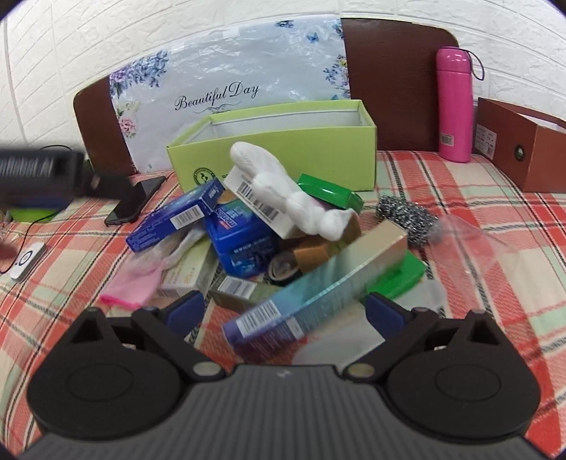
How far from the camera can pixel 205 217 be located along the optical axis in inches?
9.35

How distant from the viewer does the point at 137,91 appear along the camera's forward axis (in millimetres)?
425

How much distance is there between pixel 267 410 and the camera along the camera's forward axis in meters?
0.04

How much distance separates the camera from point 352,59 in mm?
359

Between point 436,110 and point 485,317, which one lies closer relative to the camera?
point 485,317

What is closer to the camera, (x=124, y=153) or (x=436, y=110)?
(x=436, y=110)

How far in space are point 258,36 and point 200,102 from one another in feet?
0.54

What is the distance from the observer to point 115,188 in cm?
14.2

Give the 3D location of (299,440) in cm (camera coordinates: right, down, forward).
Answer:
(0.3, 3.8, 3.6)

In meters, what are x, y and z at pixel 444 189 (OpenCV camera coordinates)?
(0.220, -0.054, 0.310)

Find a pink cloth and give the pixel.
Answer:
(130,287)

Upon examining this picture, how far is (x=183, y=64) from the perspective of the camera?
15.40 inches

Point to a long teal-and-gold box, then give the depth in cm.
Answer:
[318, 289], 16.4 cm

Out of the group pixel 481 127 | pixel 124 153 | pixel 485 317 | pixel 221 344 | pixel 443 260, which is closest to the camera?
pixel 485 317

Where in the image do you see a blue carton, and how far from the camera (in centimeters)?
(240, 241), 21.3 centimeters

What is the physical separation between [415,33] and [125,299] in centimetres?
54.7

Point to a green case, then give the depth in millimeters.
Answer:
(399, 272), 202 millimeters

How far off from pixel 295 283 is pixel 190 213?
11.9cm

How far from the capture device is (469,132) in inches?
13.22

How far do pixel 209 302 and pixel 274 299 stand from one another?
0.09m

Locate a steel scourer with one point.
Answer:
[406,216]

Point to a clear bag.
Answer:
(470,241)

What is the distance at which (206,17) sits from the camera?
35.1 centimetres
